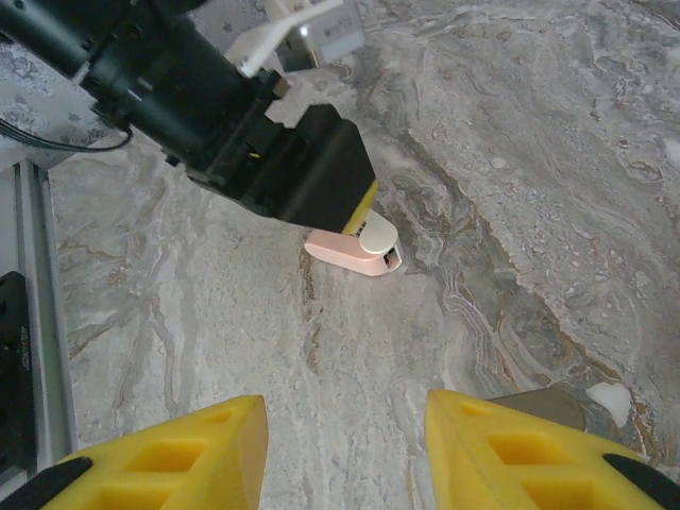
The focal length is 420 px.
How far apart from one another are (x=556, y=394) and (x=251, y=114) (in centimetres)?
19.4

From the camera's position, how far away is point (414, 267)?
11.26 inches

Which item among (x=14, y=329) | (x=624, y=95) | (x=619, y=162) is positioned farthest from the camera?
(x=14, y=329)

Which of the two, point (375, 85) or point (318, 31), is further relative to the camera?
point (375, 85)

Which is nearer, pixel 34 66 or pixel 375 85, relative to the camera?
pixel 375 85

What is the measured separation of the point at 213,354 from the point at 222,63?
0.191 meters

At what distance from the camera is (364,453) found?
0.754 feet

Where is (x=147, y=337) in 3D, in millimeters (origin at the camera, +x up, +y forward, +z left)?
(-63, 317, 149)

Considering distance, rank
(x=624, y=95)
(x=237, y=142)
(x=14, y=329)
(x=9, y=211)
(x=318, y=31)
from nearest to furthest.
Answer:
(x=237, y=142), (x=318, y=31), (x=624, y=95), (x=14, y=329), (x=9, y=211)

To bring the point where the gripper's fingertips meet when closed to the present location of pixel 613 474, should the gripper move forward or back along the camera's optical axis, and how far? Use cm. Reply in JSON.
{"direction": "back", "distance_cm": 3.5}

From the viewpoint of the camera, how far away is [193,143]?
0.199 meters

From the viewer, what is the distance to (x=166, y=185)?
41.6 centimetres

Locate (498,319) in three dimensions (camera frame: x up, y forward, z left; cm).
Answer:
(-3.9, 25.0, -9.5)

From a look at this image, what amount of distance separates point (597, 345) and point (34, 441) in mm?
375

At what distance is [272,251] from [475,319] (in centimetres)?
16.2

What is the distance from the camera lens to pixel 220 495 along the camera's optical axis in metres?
0.063

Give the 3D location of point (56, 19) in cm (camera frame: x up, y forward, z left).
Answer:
(9.1, 15.8, 10.9)

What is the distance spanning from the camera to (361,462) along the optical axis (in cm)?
22.8

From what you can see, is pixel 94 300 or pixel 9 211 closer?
pixel 94 300

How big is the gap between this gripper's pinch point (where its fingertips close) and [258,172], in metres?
0.129

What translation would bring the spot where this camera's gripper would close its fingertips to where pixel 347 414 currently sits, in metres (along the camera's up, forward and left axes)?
(-0.059, 0.151, -0.003)

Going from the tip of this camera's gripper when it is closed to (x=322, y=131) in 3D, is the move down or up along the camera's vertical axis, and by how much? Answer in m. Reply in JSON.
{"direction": "up", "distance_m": 0.095}

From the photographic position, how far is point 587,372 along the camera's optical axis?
0.221 meters

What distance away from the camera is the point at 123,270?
0.364 m

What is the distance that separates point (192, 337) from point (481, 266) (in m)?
0.211

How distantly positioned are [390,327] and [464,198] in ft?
0.374

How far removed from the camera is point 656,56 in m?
0.330
